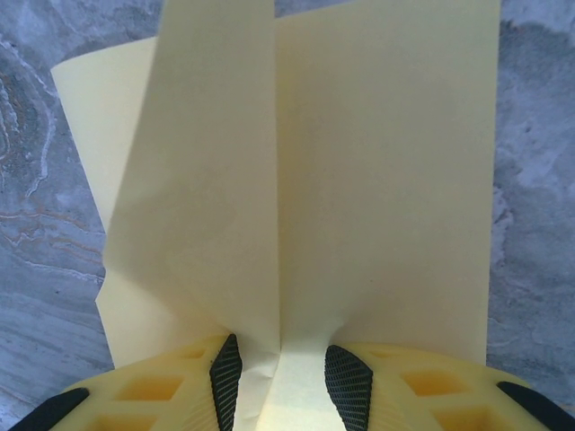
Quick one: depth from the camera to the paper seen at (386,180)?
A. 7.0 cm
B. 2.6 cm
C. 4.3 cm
A.
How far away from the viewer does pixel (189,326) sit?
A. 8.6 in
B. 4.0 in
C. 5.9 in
B.
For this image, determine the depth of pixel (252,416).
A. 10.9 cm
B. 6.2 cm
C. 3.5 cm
A.
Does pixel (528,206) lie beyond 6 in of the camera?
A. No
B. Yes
A.
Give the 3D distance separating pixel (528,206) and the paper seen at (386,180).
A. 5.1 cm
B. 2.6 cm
B.
